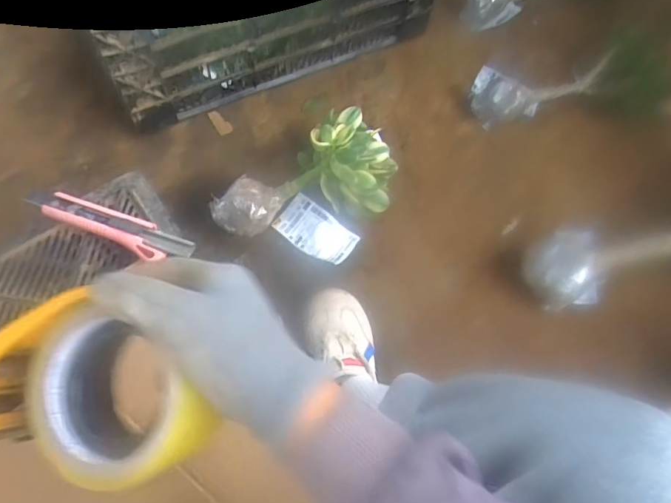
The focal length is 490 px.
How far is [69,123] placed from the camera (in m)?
0.871

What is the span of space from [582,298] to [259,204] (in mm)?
531

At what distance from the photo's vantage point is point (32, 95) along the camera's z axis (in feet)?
2.954

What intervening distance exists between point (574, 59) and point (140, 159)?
34.75 inches

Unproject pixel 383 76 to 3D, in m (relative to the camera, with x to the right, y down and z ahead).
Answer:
(0.095, -0.341, 0.948)

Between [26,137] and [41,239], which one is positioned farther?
[26,137]

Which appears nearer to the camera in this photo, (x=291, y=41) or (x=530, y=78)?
(x=291, y=41)

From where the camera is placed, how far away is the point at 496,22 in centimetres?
97.5

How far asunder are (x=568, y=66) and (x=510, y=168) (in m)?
0.289

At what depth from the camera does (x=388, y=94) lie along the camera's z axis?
3.054 ft

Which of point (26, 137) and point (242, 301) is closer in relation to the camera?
point (242, 301)

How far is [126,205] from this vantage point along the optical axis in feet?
1.878

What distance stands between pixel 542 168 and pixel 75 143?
2.713ft

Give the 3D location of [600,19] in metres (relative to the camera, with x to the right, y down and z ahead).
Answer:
(0.560, -0.490, 0.988)

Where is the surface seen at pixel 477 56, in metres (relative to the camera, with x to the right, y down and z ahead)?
(0.294, -0.402, 0.986)

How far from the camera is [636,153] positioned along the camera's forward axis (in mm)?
1122

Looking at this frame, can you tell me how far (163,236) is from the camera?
532mm

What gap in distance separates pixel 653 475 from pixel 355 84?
833 millimetres

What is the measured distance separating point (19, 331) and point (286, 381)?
0.160 m

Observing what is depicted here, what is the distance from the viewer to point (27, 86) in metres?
0.906

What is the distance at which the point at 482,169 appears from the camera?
88.0cm

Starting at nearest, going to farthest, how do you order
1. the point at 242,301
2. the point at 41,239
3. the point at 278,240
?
the point at 242,301 → the point at 41,239 → the point at 278,240

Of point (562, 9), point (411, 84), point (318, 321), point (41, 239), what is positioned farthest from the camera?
point (562, 9)
